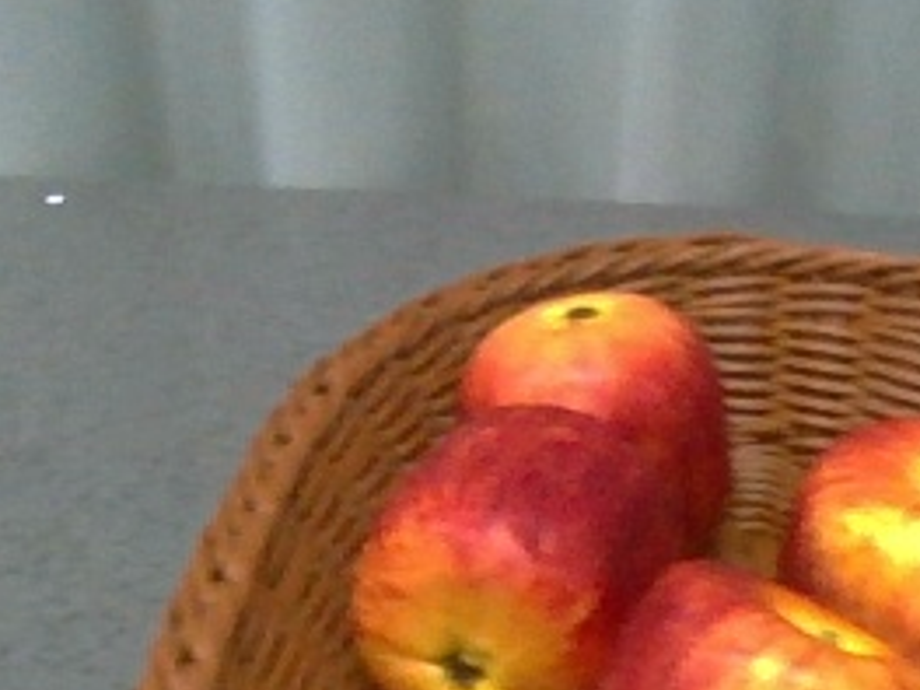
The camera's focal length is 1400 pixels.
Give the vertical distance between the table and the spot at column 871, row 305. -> 0.059 m
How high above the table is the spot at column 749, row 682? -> 0.078 m
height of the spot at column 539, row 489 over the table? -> 0.077 m
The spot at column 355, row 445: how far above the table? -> 0.055 m
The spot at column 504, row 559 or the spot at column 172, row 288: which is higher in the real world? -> The spot at column 504, row 559
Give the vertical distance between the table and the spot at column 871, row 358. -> 0.044 m
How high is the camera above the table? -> 0.225 m
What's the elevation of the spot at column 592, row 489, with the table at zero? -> 0.076 m
